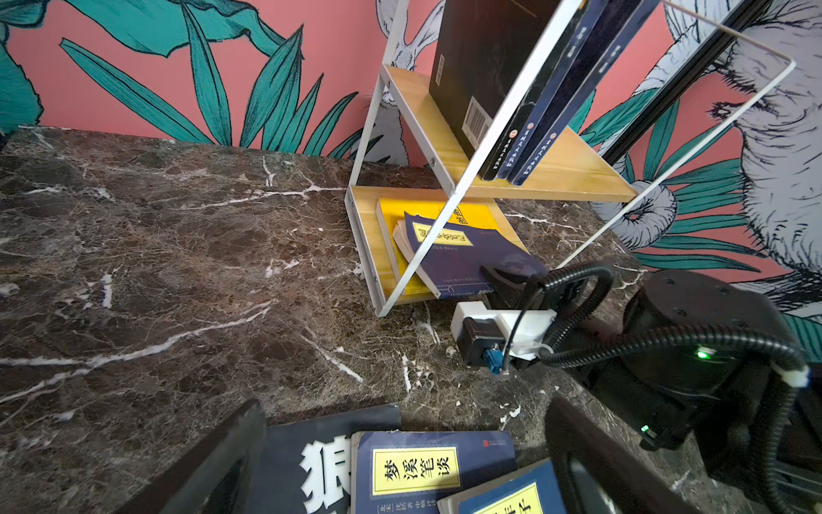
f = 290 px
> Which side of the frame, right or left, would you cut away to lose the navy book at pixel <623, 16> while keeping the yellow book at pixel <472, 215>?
right
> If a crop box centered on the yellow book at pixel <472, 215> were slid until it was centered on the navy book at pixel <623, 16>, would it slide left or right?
right
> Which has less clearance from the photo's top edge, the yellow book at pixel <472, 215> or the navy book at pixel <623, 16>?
the navy book
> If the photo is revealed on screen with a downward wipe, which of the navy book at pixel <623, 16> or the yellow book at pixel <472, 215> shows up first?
the navy book
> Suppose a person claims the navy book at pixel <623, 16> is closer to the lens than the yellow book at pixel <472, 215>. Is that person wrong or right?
right
